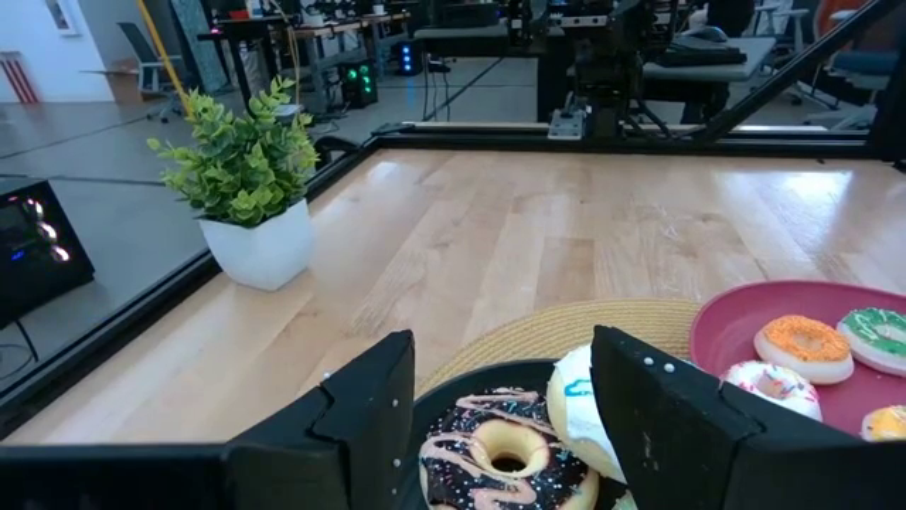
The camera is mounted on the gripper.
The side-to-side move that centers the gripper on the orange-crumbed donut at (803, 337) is 20.5 cm to the right.
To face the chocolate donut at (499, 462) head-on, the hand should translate 1.1 cm to the right and 11.7 cm down.
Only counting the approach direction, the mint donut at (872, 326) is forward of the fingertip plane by 16.3 cm.
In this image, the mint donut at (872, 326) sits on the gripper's right.
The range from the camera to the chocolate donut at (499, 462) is 22.8 cm.
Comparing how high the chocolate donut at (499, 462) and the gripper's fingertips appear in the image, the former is lower.
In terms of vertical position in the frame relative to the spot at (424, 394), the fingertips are further up.
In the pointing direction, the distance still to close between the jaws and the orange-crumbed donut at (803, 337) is 15.3 cm.
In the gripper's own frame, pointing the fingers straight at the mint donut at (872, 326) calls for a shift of 25.6 cm to the right and 8.4 cm down.
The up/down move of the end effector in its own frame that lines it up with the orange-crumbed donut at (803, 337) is 8.6 cm down.
